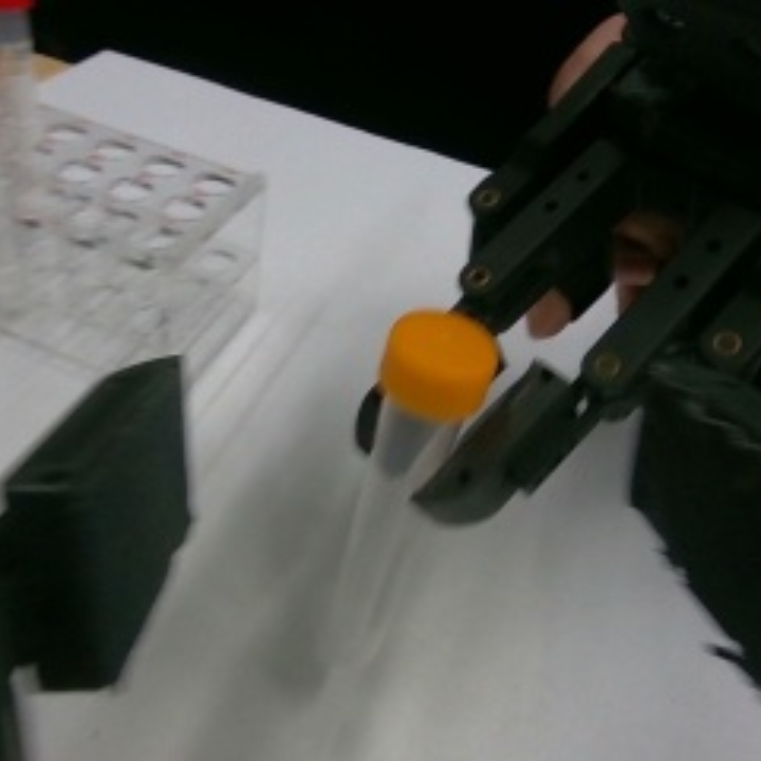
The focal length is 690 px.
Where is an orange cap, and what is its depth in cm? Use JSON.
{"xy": [439, 363], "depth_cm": 12.6}
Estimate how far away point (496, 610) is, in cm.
24.5
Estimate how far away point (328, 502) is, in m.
0.265
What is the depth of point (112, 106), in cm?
47.0
